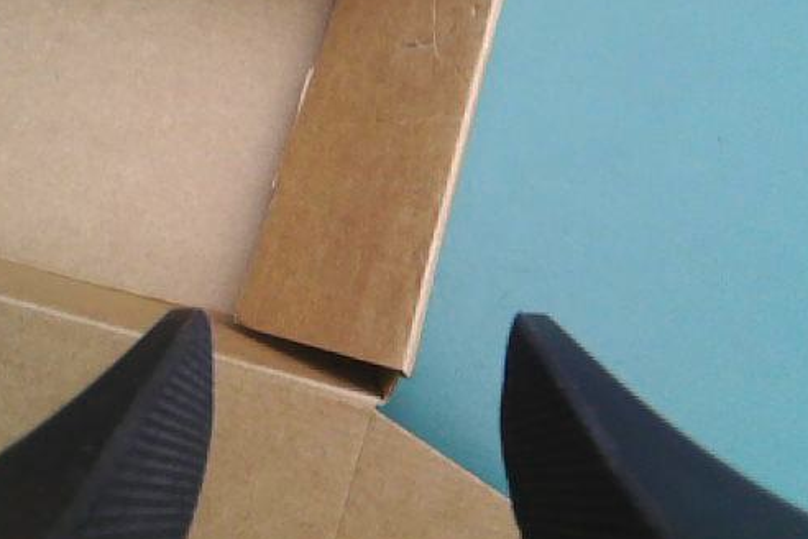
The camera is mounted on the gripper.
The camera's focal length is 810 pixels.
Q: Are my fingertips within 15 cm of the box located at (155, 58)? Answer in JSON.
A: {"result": false}
